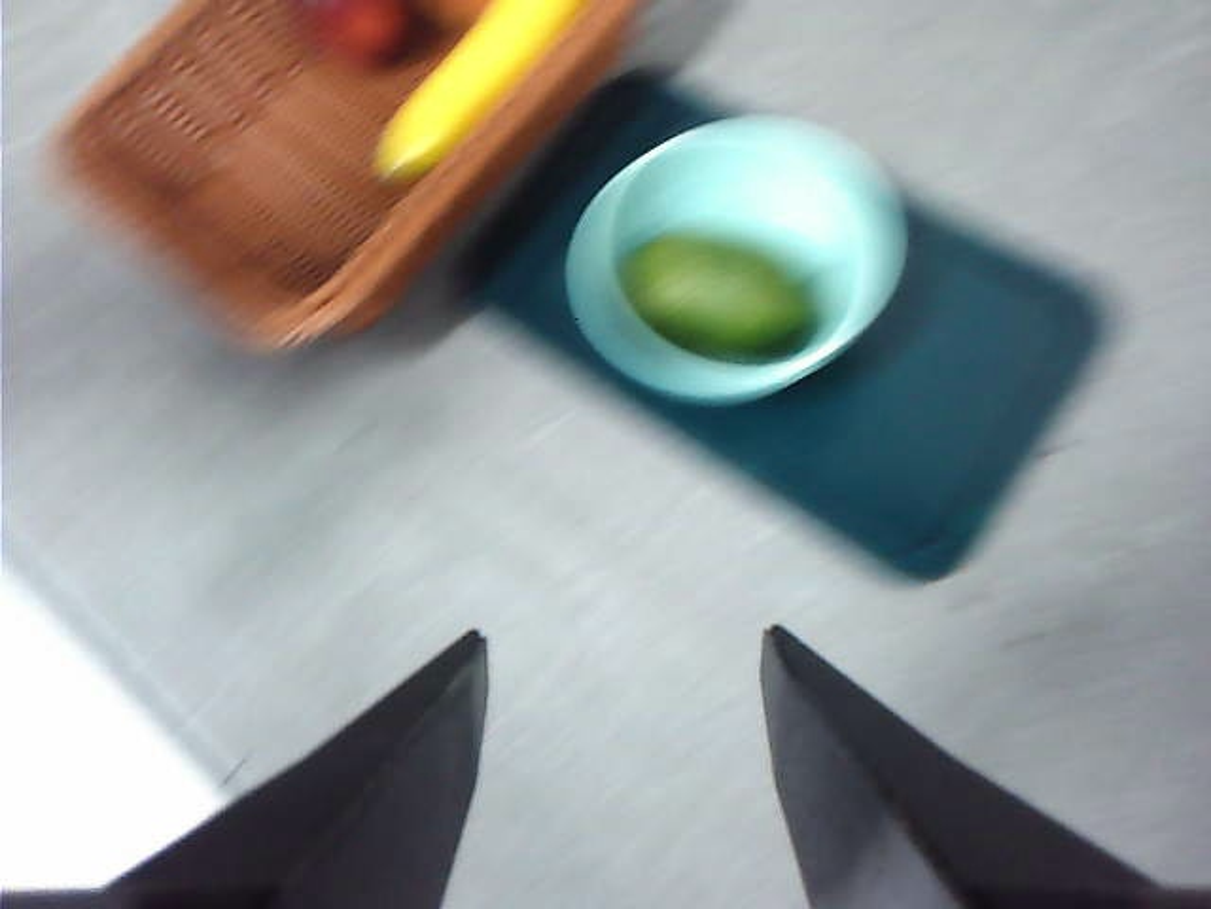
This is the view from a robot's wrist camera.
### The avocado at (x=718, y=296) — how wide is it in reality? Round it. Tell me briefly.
5 centimetres or so.

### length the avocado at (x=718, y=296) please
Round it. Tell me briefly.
around 8 centimetres

